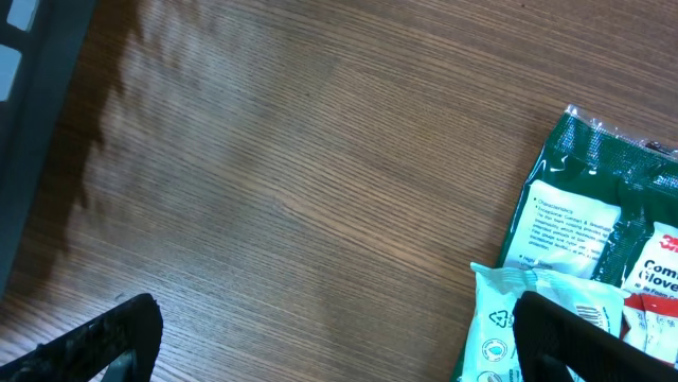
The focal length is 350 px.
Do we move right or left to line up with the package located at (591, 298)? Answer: Right.
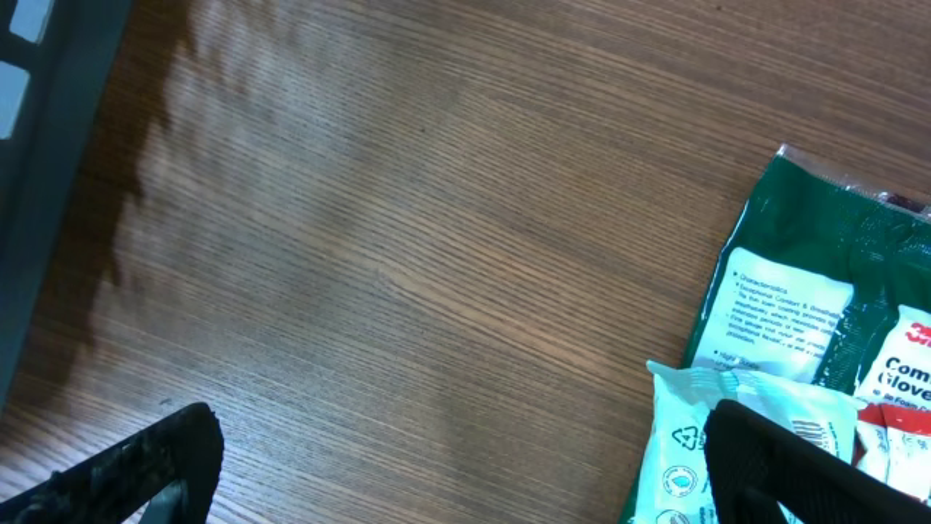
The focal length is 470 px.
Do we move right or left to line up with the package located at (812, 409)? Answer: Right.
